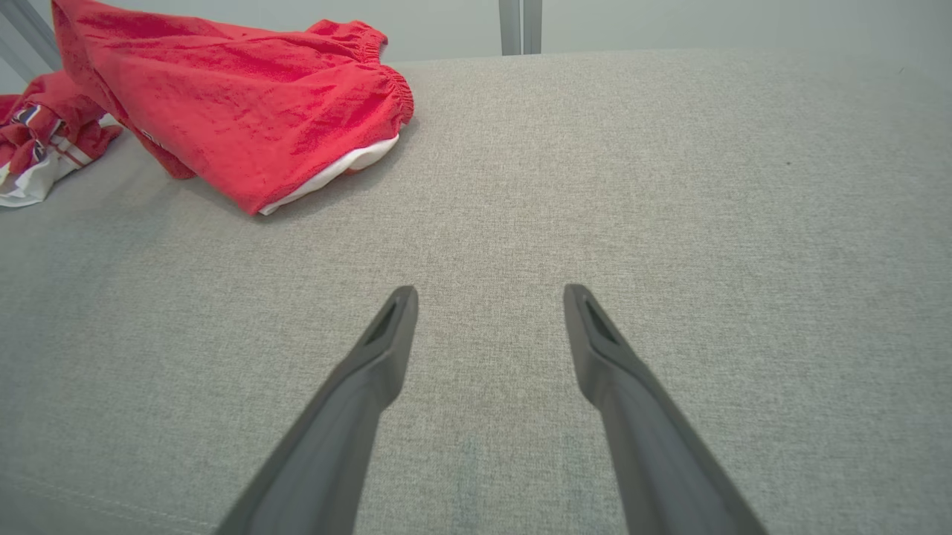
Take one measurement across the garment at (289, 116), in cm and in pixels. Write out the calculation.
True size ≈ 24.5 cm
Opposite edges: (96, 101), (400, 125)
Apparent size = √((400 − 96)² + (125 − 101)²) = 305 px
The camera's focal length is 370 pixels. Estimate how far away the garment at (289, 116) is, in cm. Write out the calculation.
Distance = focal length × true size / apparent size = 370 × 24.5 / 305 = 29.7 cm
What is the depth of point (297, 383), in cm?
20.0
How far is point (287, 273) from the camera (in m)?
0.24
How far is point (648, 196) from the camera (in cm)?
24.4
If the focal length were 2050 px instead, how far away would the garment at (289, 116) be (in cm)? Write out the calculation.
Distance = focal length × true size / apparent size = 2050 × 24.5 / 305 = 164.7 cm
